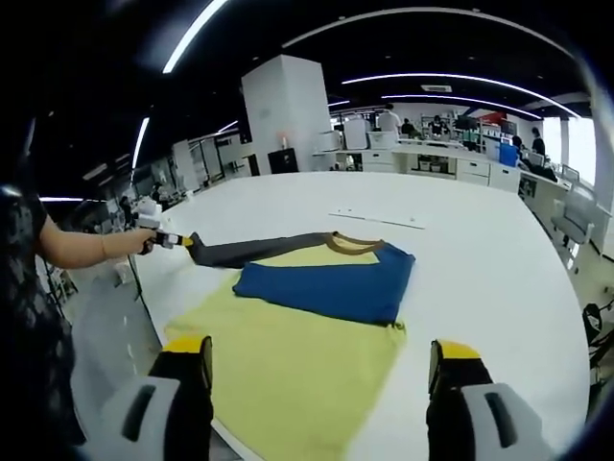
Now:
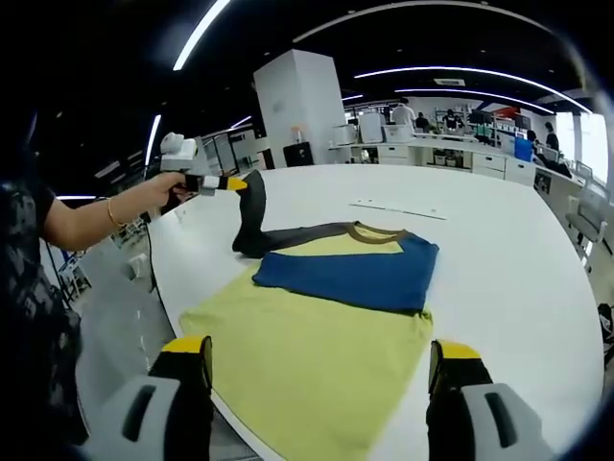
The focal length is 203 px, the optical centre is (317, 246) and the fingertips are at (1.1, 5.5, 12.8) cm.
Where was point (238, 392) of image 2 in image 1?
[221, 398]
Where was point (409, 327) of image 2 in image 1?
[382, 338]
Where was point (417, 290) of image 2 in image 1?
[391, 301]
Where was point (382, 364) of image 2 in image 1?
[355, 374]
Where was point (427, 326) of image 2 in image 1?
[400, 336]
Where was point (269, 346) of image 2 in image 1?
[249, 355]
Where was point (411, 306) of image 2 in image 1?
[384, 317]
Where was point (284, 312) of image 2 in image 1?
[263, 323]
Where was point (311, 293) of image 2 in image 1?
[288, 304]
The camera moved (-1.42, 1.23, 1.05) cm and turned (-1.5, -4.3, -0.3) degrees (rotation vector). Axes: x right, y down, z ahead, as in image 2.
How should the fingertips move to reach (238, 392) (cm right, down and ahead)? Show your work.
Match in image 1: (221, 398)
Lens distortion: too large to triangulate
Depth ≈ 19.1 cm
Right of the camera ≈ -9.9 cm
Down from the camera ≈ 18.2 cm
Offset = (right, down, depth) - fingertips = (-9.9, 18.2, 19.1) - (1.1, 5.5, 12.8) = (-11.0, 12.7, 6.3) cm
Would the fingertips close on that exact spot? no
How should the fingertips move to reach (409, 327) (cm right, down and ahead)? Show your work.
Match in image 1: (382, 338)
Lens distortion: too large to triangulate
Depth ≈ 23.1 cm
Right of the camera ≈ 12.0 cm
Down from the camera ≈ 10.6 cm
Offset = (right, down, depth) - fingertips = (12.0, 10.6, 23.1) - (1.1, 5.5, 12.8) = (10.9, 5.1, 10.3) cm
Would the fingertips close on that exact spot? no
